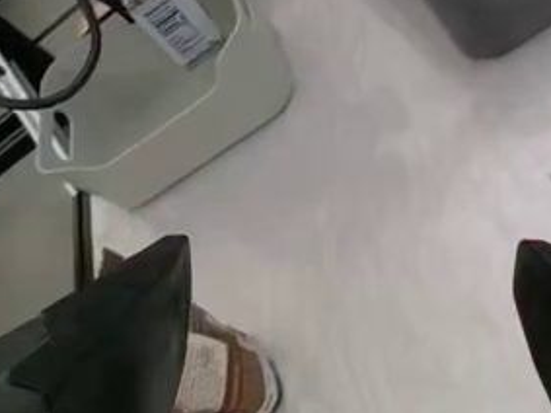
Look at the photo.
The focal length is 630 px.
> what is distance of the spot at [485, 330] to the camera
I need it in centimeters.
about 32 centimeters
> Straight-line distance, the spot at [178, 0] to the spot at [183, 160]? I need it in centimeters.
about 12 centimeters
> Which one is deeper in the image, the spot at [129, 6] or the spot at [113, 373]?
the spot at [129, 6]
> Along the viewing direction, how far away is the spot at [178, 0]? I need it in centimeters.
about 46 centimeters
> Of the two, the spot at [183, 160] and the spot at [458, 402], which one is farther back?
the spot at [183, 160]
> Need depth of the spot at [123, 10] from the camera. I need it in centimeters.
about 45 centimeters
